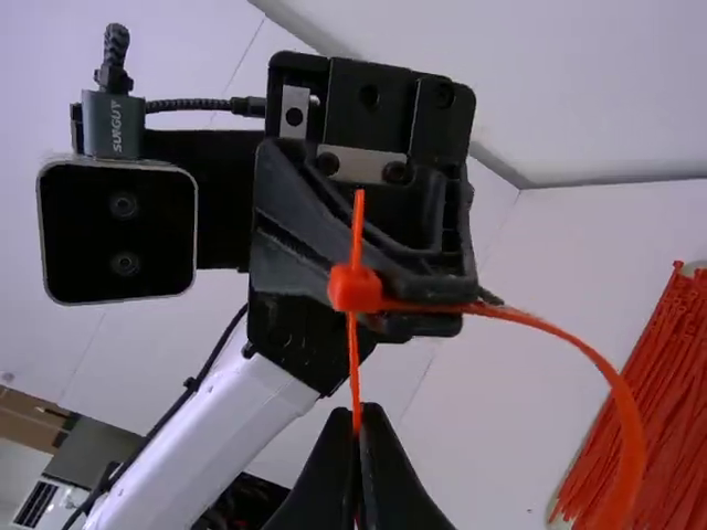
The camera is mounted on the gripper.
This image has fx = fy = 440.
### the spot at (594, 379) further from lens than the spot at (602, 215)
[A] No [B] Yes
A

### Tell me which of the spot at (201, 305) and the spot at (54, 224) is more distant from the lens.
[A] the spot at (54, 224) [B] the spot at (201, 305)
B

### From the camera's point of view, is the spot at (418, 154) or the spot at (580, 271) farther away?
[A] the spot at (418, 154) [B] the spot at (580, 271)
B

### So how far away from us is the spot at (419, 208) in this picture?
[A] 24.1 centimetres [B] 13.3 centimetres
B

